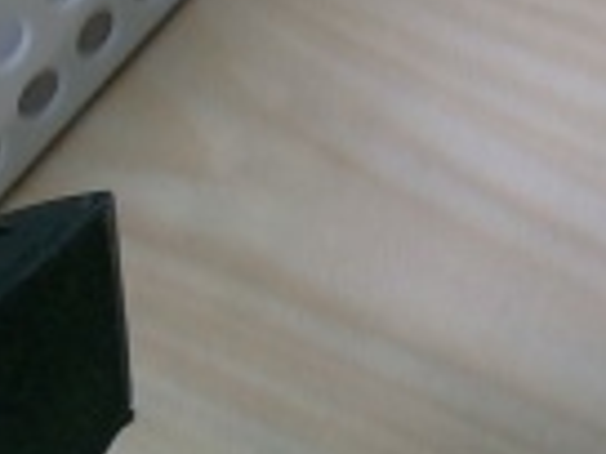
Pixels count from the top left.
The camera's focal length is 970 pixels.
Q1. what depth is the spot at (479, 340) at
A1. approx. 15.9 centimetres

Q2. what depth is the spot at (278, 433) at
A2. approx. 15.7 centimetres

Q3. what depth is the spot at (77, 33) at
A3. approx. 17.8 centimetres

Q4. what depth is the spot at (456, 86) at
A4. approx. 17.6 centimetres

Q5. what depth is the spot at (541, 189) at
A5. approx. 16.7 centimetres

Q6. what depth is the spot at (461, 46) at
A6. approx. 18.0 centimetres

